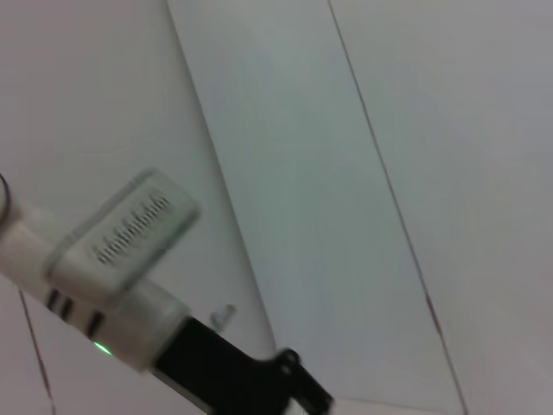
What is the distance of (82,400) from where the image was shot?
799mm

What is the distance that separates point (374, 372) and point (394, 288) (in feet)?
0.466

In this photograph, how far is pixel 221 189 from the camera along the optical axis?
3.221ft

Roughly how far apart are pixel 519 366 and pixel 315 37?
1.501 feet

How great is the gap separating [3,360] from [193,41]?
61.2cm

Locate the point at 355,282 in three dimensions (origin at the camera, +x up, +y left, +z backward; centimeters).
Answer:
(-10.1, -10.0, -71.8)

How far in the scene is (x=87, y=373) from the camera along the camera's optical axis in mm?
810

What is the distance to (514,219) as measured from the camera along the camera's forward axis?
0.508m

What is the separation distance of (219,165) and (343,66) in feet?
1.310

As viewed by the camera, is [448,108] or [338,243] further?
[338,243]

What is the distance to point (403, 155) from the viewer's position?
0.604m

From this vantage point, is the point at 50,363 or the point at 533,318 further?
the point at 50,363

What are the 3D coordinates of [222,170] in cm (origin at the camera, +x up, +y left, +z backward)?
(7.1, 11.2, -97.5)

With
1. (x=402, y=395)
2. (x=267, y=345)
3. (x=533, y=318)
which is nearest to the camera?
(x=533, y=318)

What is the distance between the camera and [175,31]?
3.318ft

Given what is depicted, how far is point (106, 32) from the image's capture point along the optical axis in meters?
0.935

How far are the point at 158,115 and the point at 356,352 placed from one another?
0.540 meters

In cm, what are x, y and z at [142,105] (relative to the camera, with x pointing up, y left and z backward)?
(18.6, 25.1, -94.3)

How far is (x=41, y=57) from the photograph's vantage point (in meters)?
0.871

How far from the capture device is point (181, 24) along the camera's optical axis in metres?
0.986

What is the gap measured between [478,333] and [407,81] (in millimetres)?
284

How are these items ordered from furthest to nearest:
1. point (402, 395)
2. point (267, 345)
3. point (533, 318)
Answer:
point (267, 345), point (402, 395), point (533, 318)

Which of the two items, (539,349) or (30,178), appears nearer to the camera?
(539,349)
